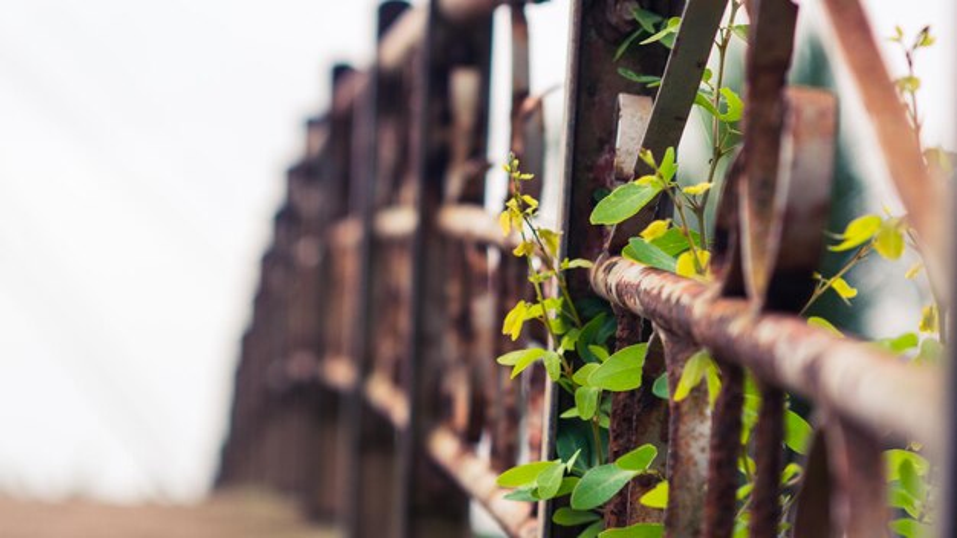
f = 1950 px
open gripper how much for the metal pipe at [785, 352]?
Around 0.04 m.
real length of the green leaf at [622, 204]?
Around 0.06 m.
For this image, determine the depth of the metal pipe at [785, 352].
Around 1.26 m.
